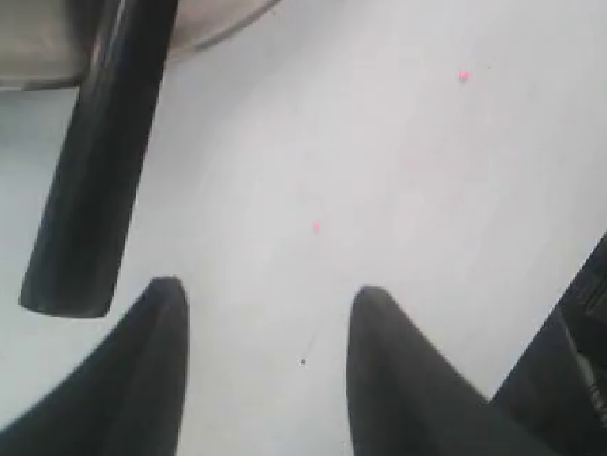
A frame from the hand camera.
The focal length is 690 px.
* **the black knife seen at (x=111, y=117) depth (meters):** 0.175
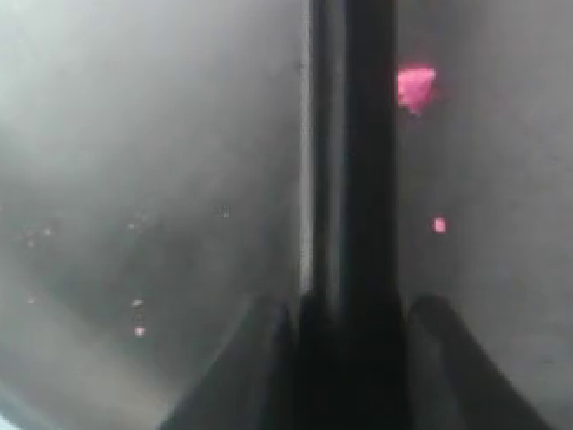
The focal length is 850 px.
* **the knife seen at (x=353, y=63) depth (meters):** 0.122
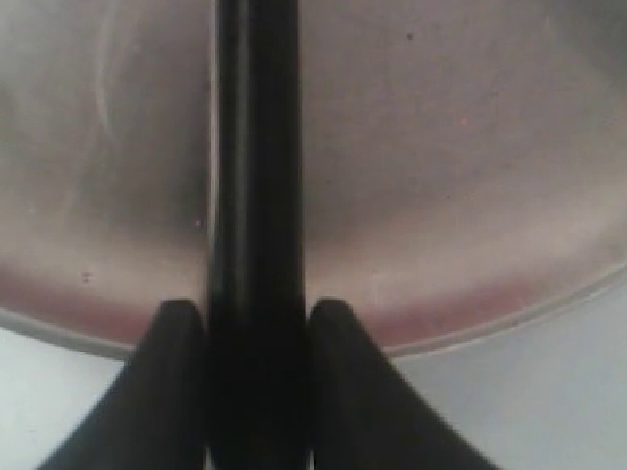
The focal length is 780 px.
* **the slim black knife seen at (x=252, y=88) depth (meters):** 0.129
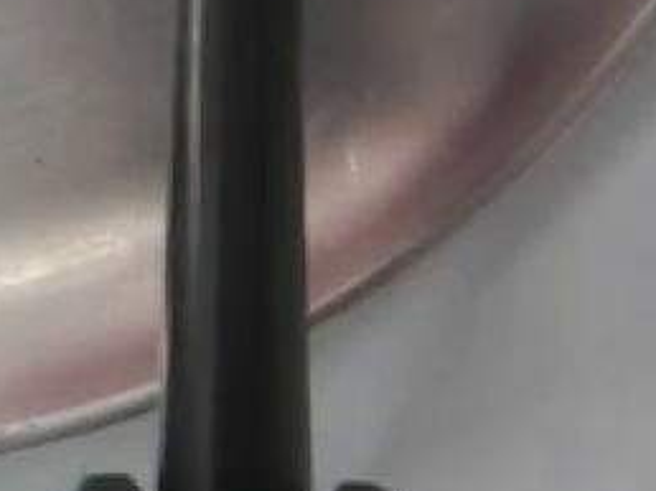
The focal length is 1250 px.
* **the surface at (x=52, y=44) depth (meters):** 0.170
